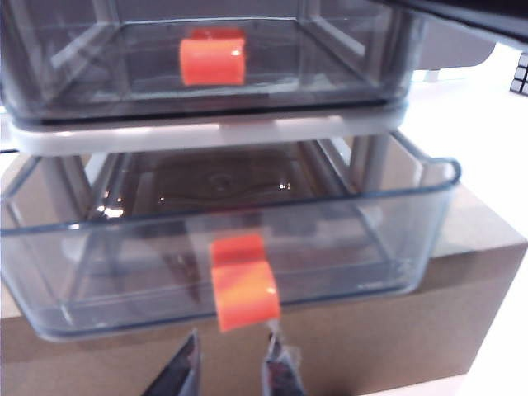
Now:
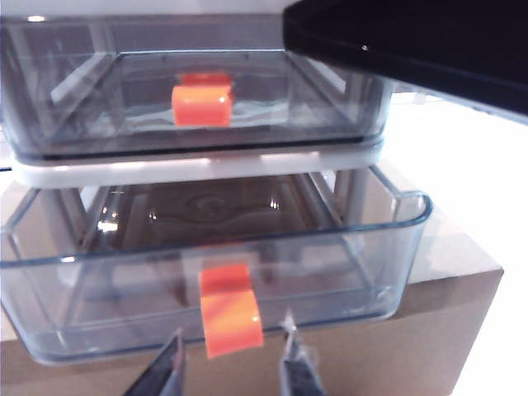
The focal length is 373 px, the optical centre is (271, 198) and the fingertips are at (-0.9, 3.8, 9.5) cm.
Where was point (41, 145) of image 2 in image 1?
[41, 110]
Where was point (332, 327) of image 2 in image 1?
[348, 302]
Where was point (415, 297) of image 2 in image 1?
[435, 271]
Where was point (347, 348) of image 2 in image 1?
[362, 325]
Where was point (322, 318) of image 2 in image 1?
[339, 293]
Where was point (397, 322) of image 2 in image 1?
[416, 297]
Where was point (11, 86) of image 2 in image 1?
[10, 53]
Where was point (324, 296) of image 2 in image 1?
[341, 270]
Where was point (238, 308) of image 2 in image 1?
[253, 280]
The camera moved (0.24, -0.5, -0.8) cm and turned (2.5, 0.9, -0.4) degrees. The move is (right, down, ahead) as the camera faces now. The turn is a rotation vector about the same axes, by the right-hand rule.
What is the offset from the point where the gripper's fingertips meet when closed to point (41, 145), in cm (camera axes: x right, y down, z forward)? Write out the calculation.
Same point in image 1: (41, 110)
Lens distortion: small
With the camera's turn undone = (41, 110) rotated by (-2.5, -0.9, 0.4) degrees = (36, 125)
Parallax in y = 125 - 145 = -20 px
Pixels from centre = 125 - 198 = -73 px
Depth = (focal length · move down - pixels from centre · move ahead) / parallax = (373 · (-0.5) - (-73) · (-0.8)) / (-20) = (-186.5 - 58.4) / (-20) = -244.9 / (-20) = 12.2 cm
Right of the camera = (x - centre x) · depth / focal length = (41 - 271) · 12.2 / 373 = -7.5 cm
Down from the camera = (y - centre y) · depth / focal length = (145 - 198) · 12.2 / 373 = -1.7 cm
From the fingertips = (right, down, depth) - fingertips = (-7.5, -1.7, 12.2) - (-0.9, 3.8, 9.5) = (-6.6, -5.5, 2.7) cm
Between the fingers? no
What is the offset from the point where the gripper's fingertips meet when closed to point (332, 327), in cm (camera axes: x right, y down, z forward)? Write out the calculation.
Same point in image 1: (348, 302)
Lens distortion: small
With the camera's turn undone = (348, 302) rotated by (-2.5, -0.9, 0.4) degrees = (342, 320)
Parallax in x = 342 - 332 = 10 px
Pixels from centre = 342 - 271 = 71 px
Depth = (focal length · move right - pixels from centre · move ahead) / parallax = (373 · 0.24 - 71 · (-0.8)) / 10 = (89.52 - (-56.8)) / 10 = 146.32 / 10 = 14.6 cm
Right of the camera = (x - centre x) · depth / focal length = (332 - 271) · 14.6 / 373 = 2.4 cm
Down from the camera = (y - centre y) · depth / focal length = (327 - 198) · 14.6 / 373 = 5.0 cm
From the fingertips = (right, down, depth) - fingertips = (2.4, 5.0, 14.6) - (-0.9, 3.8, 9.5) = (3.3, 1.2, 5.1) cm
Between the fingers? no
